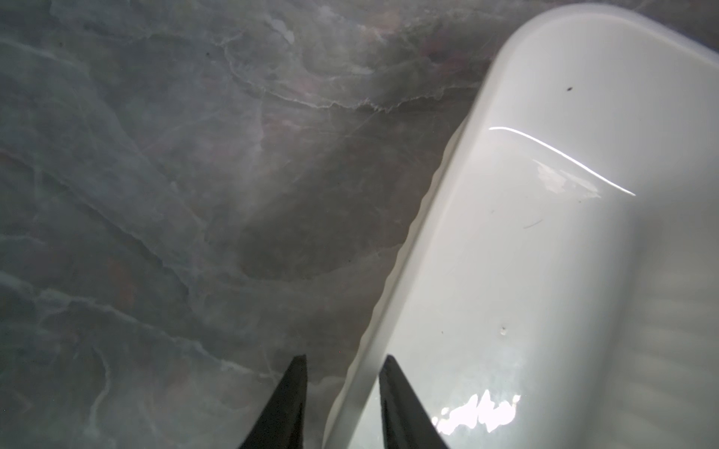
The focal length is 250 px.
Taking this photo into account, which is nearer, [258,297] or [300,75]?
[258,297]

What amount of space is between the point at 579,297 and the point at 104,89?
307 mm

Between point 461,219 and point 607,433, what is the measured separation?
0.423ft

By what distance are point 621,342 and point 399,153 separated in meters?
0.160

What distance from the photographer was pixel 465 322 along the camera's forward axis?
140 mm

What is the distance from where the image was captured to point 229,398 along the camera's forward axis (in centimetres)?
13.4

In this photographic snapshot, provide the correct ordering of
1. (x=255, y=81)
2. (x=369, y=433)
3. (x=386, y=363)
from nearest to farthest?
(x=386, y=363), (x=369, y=433), (x=255, y=81)

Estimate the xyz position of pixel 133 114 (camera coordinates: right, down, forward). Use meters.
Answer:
(-0.131, -0.064, 0.153)

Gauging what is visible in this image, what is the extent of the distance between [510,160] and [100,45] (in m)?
0.265

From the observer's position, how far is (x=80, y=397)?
0.429 ft

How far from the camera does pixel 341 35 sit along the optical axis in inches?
6.62

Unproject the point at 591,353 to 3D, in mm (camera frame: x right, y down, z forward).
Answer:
(137, 67, 140)

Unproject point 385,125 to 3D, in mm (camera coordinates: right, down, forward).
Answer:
(24, -60, 160)

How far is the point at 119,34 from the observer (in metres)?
0.161

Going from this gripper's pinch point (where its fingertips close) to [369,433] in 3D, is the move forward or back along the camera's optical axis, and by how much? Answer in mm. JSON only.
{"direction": "forward", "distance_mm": 38}

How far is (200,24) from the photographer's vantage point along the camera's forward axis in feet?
0.540

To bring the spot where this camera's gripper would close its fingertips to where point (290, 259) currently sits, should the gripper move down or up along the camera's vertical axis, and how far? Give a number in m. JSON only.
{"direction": "up", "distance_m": 0.032}

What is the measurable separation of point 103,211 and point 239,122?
0.092m

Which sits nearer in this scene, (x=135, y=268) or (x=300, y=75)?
(x=135, y=268)

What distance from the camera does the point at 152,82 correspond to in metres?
0.157

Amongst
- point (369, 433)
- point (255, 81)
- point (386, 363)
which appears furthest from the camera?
point (255, 81)

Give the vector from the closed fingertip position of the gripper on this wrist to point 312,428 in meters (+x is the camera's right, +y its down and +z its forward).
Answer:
(-0.019, 0.051, 0.039)

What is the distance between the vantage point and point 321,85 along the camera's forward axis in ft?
0.532

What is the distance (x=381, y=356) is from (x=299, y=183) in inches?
4.06

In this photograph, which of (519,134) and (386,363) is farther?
(519,134)

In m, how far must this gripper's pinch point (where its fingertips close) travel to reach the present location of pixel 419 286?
0.065

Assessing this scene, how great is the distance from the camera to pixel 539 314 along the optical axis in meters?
0.141
